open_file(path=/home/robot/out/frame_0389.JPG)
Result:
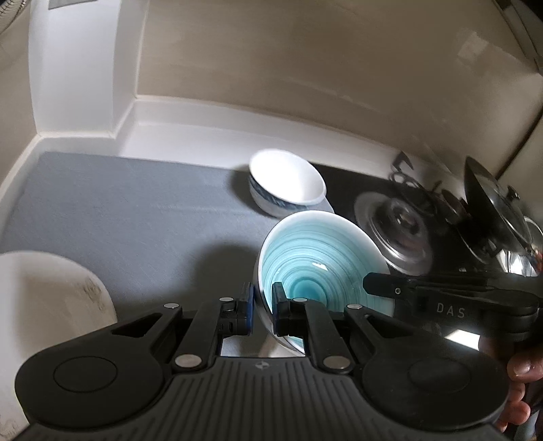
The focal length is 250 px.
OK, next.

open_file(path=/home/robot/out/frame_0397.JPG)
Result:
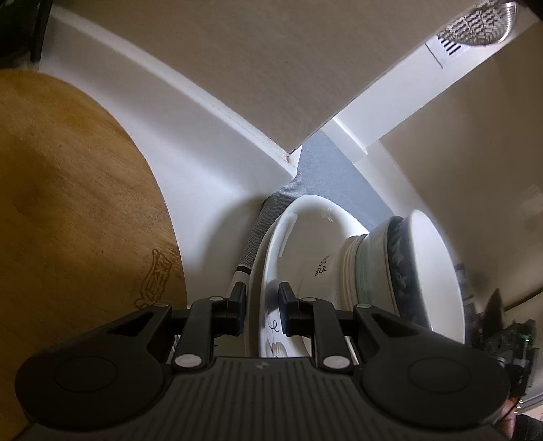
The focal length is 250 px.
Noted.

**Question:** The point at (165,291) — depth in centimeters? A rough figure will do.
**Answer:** about 13 cm

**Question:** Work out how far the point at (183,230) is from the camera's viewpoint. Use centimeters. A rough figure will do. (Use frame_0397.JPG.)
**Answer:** about 17 cm

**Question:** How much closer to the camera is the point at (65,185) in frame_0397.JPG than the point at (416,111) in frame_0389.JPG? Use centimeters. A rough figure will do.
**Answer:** 44 cm

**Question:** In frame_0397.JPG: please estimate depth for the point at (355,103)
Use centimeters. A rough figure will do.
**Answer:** about 36 cm

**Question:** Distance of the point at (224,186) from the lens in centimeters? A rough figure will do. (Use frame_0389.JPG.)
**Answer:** about 38 cm

